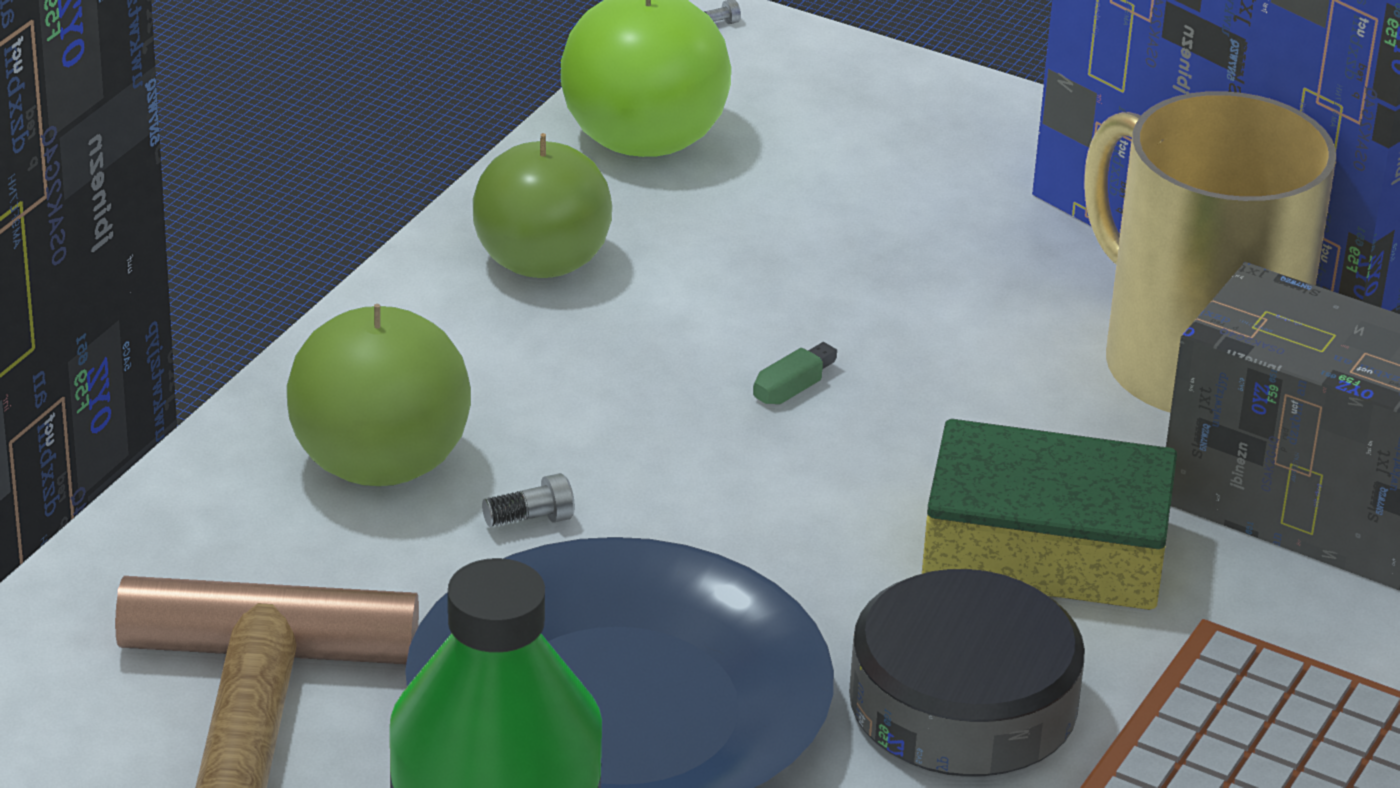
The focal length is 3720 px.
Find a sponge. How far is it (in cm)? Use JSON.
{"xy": [1052, 511], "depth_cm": 142.1}
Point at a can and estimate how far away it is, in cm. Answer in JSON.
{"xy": [966, 672], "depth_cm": 134.6}
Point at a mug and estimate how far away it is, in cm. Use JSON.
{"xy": [1198, 227], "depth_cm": 148.2}
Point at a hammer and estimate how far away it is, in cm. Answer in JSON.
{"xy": [259, 650], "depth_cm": 135.6}
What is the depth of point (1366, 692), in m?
1.37
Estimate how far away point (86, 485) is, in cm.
211.8
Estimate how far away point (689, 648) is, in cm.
139.9
